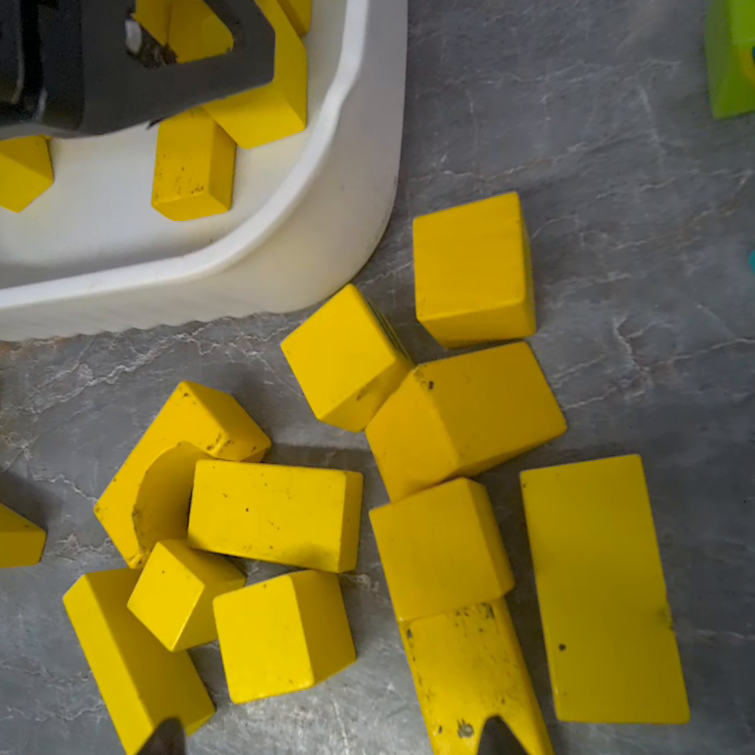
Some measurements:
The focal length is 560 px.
Question: To reach where the white tub at (41, 257) sits, must the small yellow block at (285, 639) move closer to the camera or farther from the camera?
Answer: farther

Question: Direction check: does moving the white tub at (41, 257) to the small yellow block at (285, 639) mean going left or right in the image?
Answer: right

Question: To land on the white tub at (41, 257), should the small yellow block at (285, 639) move up or down on screen?
Answer: up

Question: Would the gripper, opening to 2.8 centimetres, be too small for the small yellow block at (285, 639)?
Answer: Yes

